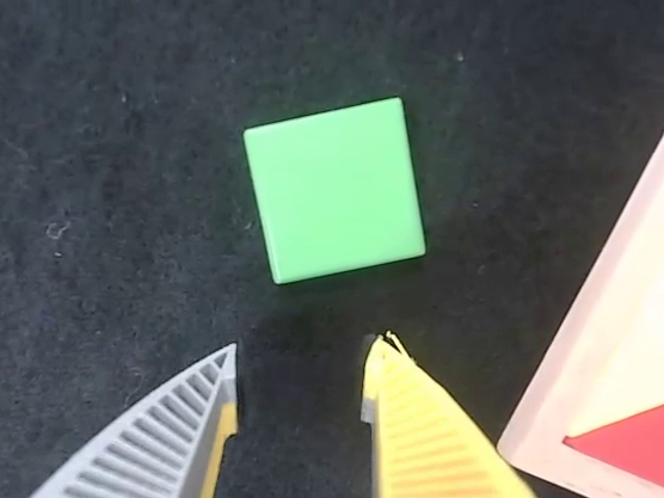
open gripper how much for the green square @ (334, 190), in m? 0.035 m
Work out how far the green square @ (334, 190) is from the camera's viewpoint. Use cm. 12.0 cm
